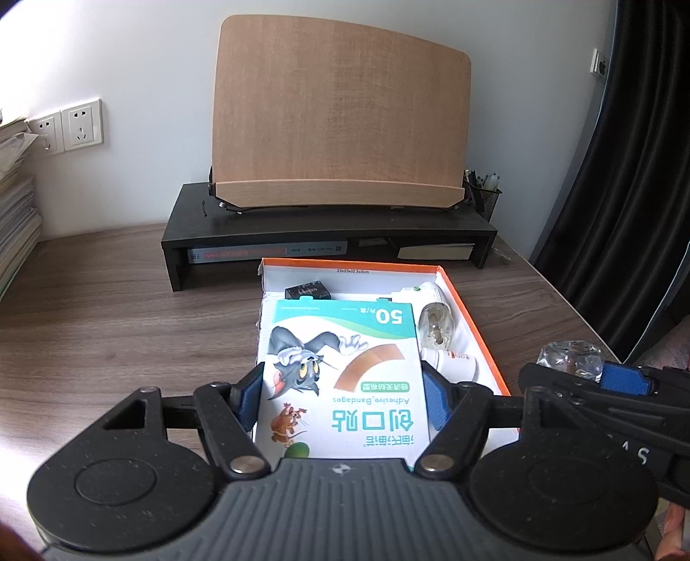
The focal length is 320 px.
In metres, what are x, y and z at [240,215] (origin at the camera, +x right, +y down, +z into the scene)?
(-0.136, -0.103, 0.399)

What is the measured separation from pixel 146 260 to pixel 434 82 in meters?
0.523

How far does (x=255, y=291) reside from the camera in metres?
0.404

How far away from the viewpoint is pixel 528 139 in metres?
0.628

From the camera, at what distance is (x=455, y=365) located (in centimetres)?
30.7

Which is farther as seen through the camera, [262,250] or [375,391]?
[262,250]

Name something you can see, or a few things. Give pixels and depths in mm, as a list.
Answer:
- small white bottle (453,367): 307 mm

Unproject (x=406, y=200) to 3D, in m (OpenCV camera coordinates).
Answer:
(0.094, -0.141, 0.464)

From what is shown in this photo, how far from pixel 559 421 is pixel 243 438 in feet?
0.291

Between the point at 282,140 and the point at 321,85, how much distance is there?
0.316ft

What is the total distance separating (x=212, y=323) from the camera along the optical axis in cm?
35.0

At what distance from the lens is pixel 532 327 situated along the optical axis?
41.9 cm

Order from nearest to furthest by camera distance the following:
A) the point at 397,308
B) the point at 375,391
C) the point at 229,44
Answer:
the point at 375,391, the point at 397,308, the point at 229,44

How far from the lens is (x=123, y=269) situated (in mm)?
402

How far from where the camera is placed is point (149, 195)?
1.589ft

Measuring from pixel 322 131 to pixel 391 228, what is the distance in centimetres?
16.4

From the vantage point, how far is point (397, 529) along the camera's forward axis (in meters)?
0.043

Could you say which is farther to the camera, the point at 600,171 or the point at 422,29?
the point at 600,171
